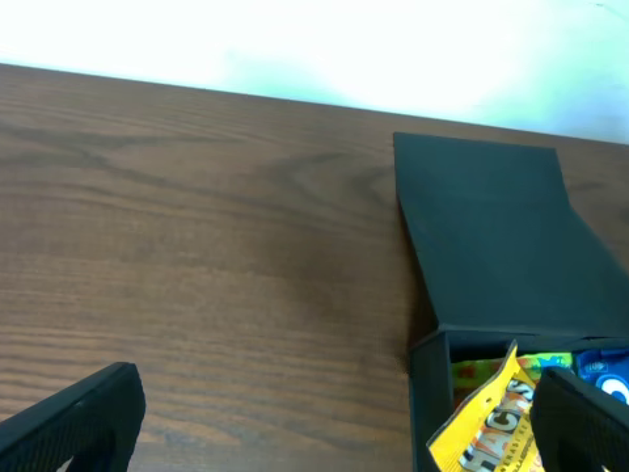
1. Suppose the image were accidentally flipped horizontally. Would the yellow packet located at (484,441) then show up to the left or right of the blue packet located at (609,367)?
Right
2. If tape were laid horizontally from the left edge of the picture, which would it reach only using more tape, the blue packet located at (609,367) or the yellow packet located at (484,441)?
The blue packet
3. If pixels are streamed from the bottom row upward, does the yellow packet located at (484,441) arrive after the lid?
No
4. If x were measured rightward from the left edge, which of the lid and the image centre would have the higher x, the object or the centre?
The object
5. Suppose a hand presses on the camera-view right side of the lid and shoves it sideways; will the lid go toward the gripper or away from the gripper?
Toward the gripper
